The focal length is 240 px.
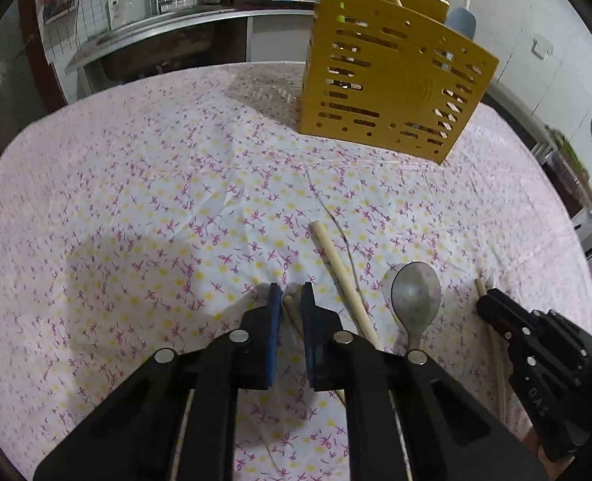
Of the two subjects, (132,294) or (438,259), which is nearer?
(132,294)

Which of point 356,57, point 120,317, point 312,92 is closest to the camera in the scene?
point 120,317

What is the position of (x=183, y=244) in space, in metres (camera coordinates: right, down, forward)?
(-0.066, 0.003, 0.131)

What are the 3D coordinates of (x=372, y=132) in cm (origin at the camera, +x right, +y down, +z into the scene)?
(6.8, -9.3, 18.8)

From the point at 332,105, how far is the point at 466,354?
210 mm

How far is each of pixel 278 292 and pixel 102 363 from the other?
0.113 metres

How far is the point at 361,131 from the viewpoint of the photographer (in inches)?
7.42

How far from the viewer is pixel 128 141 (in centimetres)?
16.4

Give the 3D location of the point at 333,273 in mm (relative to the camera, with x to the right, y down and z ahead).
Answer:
(22, 19, 137)

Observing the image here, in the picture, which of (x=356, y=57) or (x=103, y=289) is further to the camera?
(x=356, y=57)

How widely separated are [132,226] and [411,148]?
0.239 meters

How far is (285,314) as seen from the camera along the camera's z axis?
4.83 inches

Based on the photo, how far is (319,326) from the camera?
8.9 centimetres

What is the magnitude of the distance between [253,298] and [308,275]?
0.033 meters

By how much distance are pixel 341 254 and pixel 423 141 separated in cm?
14.3

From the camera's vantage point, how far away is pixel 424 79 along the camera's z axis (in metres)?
0.135

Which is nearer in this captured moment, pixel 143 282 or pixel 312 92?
pixel 143 282

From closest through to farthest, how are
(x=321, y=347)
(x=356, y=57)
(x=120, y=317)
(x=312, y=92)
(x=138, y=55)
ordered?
(x=321, y=347) → (x=120, y=317) → (x=356, y=57) → (x=312, y=92) → (x=138, y=55)

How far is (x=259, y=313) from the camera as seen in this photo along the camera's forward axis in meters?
0.095

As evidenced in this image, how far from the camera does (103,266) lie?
11.5cm

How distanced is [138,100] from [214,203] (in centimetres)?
19.5

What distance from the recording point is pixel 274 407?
0.324ft

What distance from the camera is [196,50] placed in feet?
1.960
